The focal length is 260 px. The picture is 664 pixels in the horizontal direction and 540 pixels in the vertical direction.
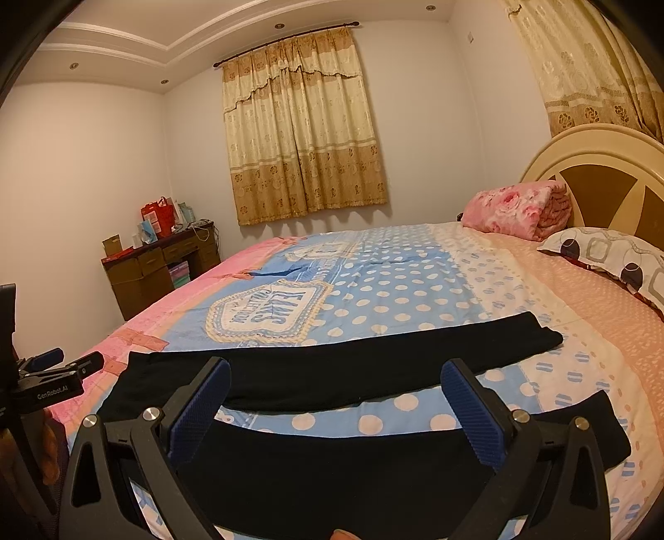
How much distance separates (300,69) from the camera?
1.77 metres

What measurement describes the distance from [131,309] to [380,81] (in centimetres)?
299.7

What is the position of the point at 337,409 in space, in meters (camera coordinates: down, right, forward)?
(0.163, 0.003, 0.309)

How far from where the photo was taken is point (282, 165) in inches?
84.72

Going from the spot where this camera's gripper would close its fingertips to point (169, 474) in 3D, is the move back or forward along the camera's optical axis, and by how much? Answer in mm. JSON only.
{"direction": "back", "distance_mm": 89}

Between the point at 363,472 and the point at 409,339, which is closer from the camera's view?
the point at 363,472

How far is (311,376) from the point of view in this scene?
37.5 centimetres

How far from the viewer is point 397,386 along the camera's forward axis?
326 millimetres

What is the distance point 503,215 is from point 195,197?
9.344 ft

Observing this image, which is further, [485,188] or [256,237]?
[256,237]

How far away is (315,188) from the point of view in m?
2.12

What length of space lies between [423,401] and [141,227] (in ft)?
8.74

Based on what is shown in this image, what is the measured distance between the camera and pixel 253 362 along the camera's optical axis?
1.411 ft

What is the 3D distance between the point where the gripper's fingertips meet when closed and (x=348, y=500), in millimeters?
180

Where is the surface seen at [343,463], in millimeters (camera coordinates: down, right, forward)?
(187, 9, 221)

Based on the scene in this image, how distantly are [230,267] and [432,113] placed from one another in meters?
2.12

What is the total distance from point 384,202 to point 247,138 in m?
1.47

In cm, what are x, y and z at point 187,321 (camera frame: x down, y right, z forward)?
(9.8, -40.1, 60.8)

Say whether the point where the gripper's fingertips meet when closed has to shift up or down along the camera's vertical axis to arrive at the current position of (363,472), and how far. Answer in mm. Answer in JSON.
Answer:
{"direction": "down", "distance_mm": 154}

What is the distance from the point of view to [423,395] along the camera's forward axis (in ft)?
0.99

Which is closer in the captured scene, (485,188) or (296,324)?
(296,324)

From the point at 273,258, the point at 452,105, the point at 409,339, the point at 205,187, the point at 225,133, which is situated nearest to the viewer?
the point at 409,339

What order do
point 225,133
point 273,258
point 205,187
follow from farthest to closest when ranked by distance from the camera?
point 205,187 > point 225,133 > point 273,258

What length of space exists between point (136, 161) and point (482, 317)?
3.10 metres

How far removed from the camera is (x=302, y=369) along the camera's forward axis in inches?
15.50

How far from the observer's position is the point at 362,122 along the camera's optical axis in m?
1.92

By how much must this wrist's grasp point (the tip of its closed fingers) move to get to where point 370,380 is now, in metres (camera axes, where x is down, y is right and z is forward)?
(0.099, 0.050, 0.219)
